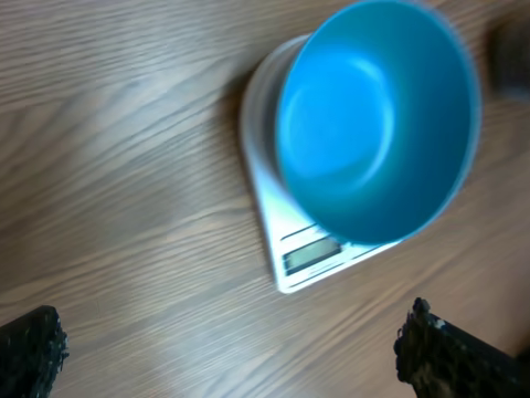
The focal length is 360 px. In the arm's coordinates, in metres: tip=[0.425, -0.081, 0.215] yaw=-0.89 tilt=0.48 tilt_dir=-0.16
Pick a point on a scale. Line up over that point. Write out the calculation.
Scale: pixel (309, 255)
Where the gripper would land: (142, 203)
Gap right in the picture ~ 0.151 m
Gap up in the picture ~ -0.055 m
Picture right, in the arm's axes = (cos(yaw), sin(yaw)) = (cos(-0.89), sin(-0.89)) = (0.629, -0.777)
Picture up, in the arm's axes = (-sin(yaw), cos(yaw)) = (0.777, 0.629)
Move = gap right * picture right + gap up * picture up = 0.151 * (0.629, -0.777) + (-0.055) * (0.777, 0.629) = (0.052, -0.152) m
New position = tip + move = (0.425, -0.081) + (0.052, -0.152) = (0.477, -0.233) m
Distance to move = sqrt(0.052**2 + (-0.152)**2) = 0.161 m
Lined up already (within 0.02 m)? 0.161 >= 0.02, so no
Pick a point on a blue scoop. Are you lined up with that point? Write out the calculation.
Blue scoop: pixel (378, 111)
Where the gripper would land: (142, 203)
Gap right in the picture ~ 0.199 m
Gap up in the picture ~ 0.079 m
Picture right, in the arm's axes = (cos(yaw), sin(yaw)) = (cos(-0.89), sin(-0.89)) = (0.629, -0.777)
Picture up, in the arm's axes = (-sin(yaw), cos(yaw)) = (0.777, 0.629)
Move = gap right * picture right + gap up * picture up = 0.199 * (0.629, -0.777) + 0.079 * (0.777, 0.629) = (0.187, -0.105) m
New position = tip + move = (0.425, -0.081) + (0.187, -0.105) = (0.612, -0.186) m
Distance to move = sqrt(0.187**2 + (-0.105)**2) = 0.214 m
Lined up (within 0.02 m)? 0.214 >= 0.02, so no
